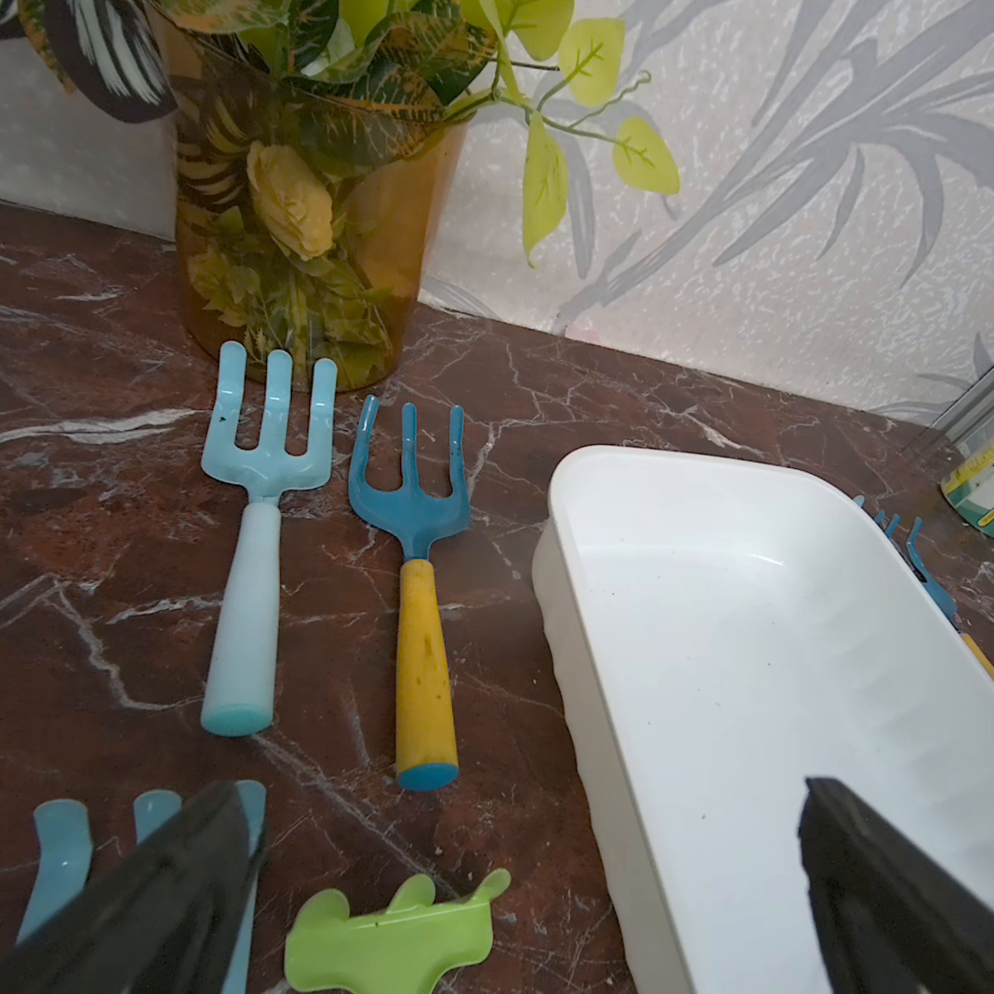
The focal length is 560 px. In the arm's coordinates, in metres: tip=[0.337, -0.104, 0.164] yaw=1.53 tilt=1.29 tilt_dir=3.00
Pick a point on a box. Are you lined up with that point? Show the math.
Box: at (762, 644)
Where the gripper would land, going straight down: (370, 961)
Error right in the image ~ 0.221 m
Error up in the image ~ 0.165 m
Image right, in the arm's axes = (cos(yaw), sin(yaw)) = (cos(1.53), sin(1.53)) = (0.041, 0.999)
Image up, in the arm's axes = (-sin(yaw), cos(yaw)) = (-0.999, 0.041)
Move = error right * image right + error up * image up = 0.221 * (0.041, 0.999) + 0.165 * (-0.999, 0.041) = (-0.156, 0.228) m
Target = tip + move = (0.337, -0.104) + (-0.156, 0.228) = (0.181, 0.124) m
Length of the move = sqrt((-0.156)**2 + 0.228**2) = 0.276 m
Lined up (within 0.02 m)? 0.276 >= 0.02, so no
